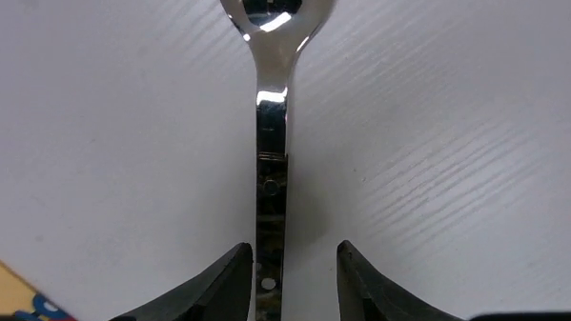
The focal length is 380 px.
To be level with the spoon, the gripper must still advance 0.05 m.
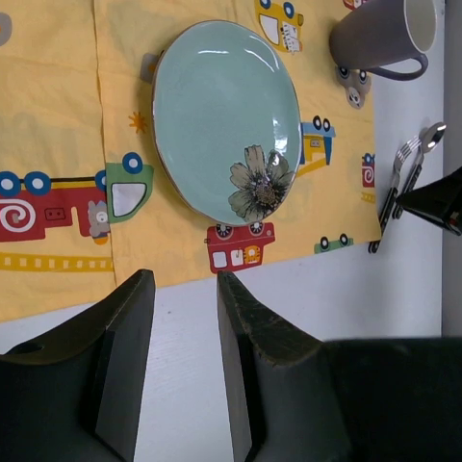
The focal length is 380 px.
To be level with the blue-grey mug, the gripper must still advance 0.37 m.
